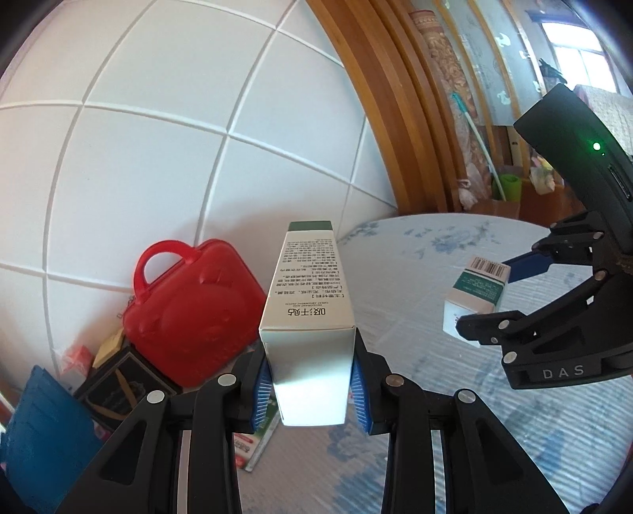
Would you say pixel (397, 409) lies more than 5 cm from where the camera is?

yes

